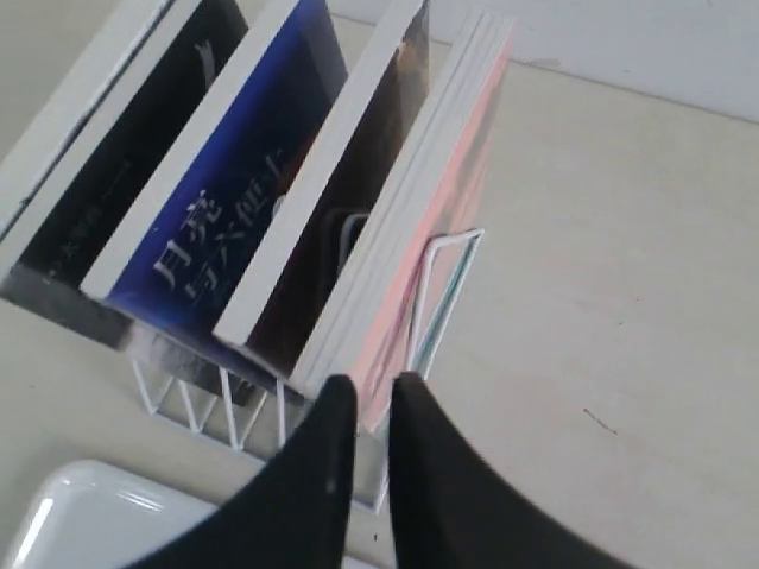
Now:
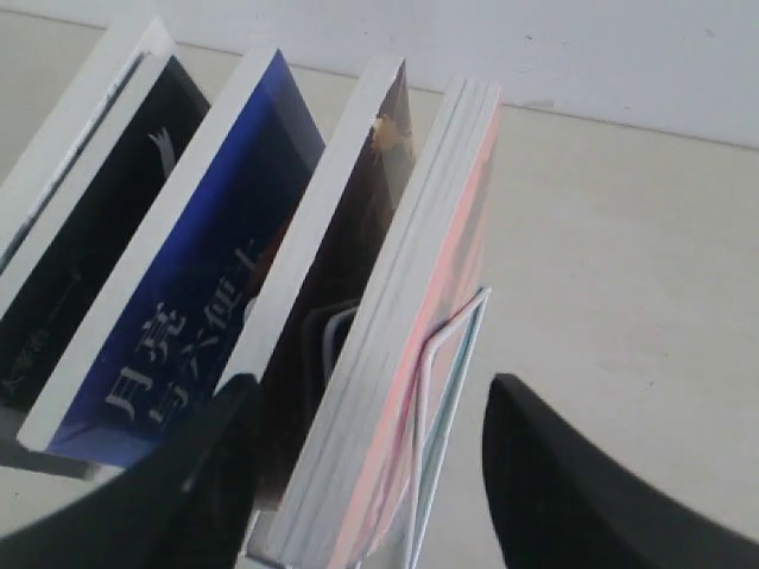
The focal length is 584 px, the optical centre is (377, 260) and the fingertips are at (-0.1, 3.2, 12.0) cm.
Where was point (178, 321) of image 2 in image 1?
[215, 210]
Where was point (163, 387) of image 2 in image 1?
[198, 267]
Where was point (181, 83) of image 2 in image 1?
[222, 4]
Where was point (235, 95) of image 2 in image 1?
[271, 21]
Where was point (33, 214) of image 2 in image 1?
[94, 104]
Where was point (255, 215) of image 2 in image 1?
[284, 129]
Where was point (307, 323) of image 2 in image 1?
[326, 222]
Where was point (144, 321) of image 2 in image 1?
[189, 203]
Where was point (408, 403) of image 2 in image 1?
[409, 292]
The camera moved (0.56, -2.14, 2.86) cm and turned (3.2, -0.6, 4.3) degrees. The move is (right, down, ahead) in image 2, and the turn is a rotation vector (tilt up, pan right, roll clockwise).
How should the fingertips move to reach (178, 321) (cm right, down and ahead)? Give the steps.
In image 1: (215, 210)
Lens distortion: small
With the camera's turn undone = (215, 210) rotated by (-3.2, 0.6, -4.3) degrees = (220, 255)
Disparity in y = 255 − 321 = -66 px
Pixels from centre = 255 − 260 = -5 px
Depth = (focal length × move down − pixels from centre × move ahead) / disparity = (584 × (-2.14) − (-5) × 2.86) / (-66) = (-1249.76 − (-14.3)) / (-66) = -1235.46 / (-66) = 18.7 cm
Right of the camera = (x − centre x) × depth / focal length = (178 − 377) × 18.7 / 584 = -6.4 cm
Down from the camera = (y − centre y) × depth / focal length = (321 − 260) × 18.7 / 584 = 2.0 cm
Offset = (right, down, depth) − fingertips = (-6.4, 2.0, 18.7) − (-0.1, 3.2, 12.0) = (-6.3, -1.2, 6.7) cm
Would the fingertips close on that exact spot? no
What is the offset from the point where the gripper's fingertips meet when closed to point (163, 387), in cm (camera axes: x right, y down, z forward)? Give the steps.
In image 1: (198, 267)
Lens distortion: small
With the camera's turn undone = (198, 267) rotated by (-3.2, 0.6, -4.3) degrees = (206, 313)
Disparity in y = 313 − 387 = -74 px
Pixels from centre = 313 − 260 = 53 px
Depth = (focal length × move down − pixels from centre × move ahead) / disparity = (584 × (-2.14) − 53 × 2.86) / (-74) = (-1249.76 − 151.58) / (-74) = -1401.34 / (-74) = 18.9 cm
Right of the camera = (x − centre x) × depth / focal length = (163 − 377) × 18.9 / 584 = -6.9 cm
Down from the camera = (y − centre y) × depth / focal length = (387 − 260) × 18.9 / 584 = 4.1 cm
Offset = (right, down, depth) − fingertips = (-6.9, 4.1, 18.9) − (-0.1, 3.2, 12.0) = (-6.8, 0.9, 6.9) cm
Would the fingertips close on that exact spot? no
